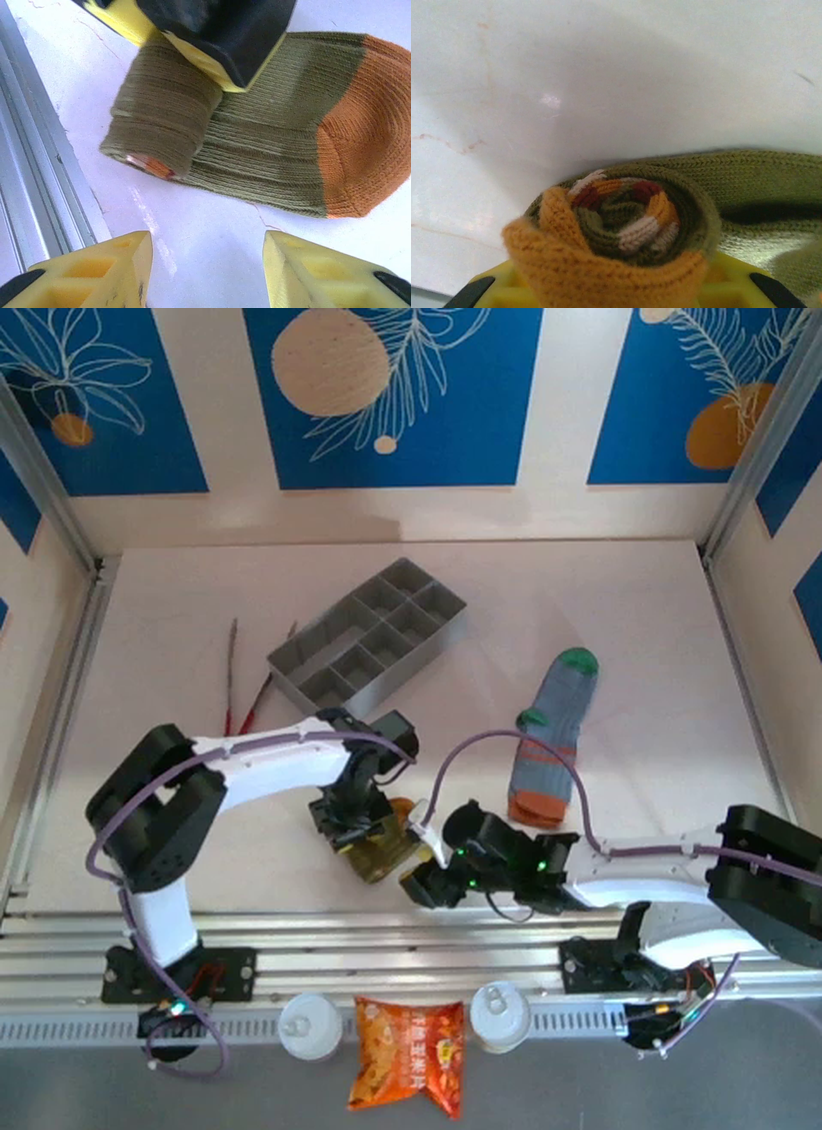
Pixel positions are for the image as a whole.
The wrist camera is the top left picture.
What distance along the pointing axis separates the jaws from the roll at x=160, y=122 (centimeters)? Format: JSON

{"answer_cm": 2.8}

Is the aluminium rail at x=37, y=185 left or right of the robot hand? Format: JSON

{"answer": "left"}

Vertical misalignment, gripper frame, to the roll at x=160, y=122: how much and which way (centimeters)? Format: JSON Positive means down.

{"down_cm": -3.8}

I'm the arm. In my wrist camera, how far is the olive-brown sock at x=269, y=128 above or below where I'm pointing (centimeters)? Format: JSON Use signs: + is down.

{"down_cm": -2.9}

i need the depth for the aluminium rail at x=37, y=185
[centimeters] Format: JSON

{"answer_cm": 15.9}

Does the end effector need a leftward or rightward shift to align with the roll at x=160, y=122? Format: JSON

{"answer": "left"}

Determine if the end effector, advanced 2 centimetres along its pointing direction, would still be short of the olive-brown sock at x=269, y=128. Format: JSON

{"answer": true}

